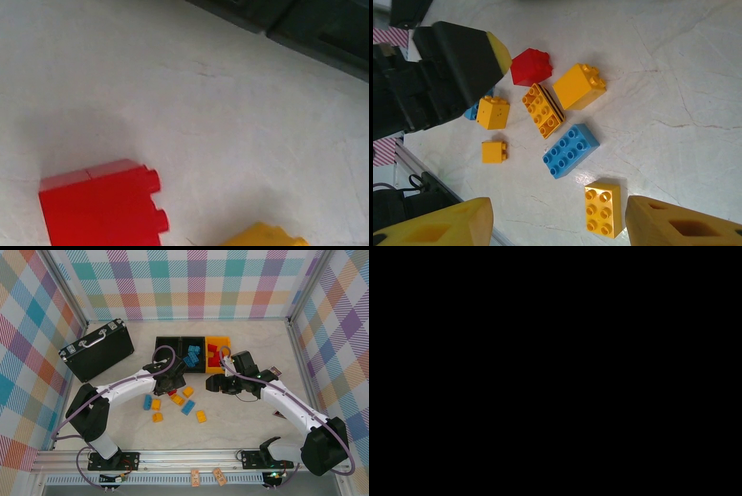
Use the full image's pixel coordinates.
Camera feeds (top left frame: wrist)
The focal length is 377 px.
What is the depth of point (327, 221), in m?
0.189
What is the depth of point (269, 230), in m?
0.170
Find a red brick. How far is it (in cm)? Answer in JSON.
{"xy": [101, 216], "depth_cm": 13.2}
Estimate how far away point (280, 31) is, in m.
0.140
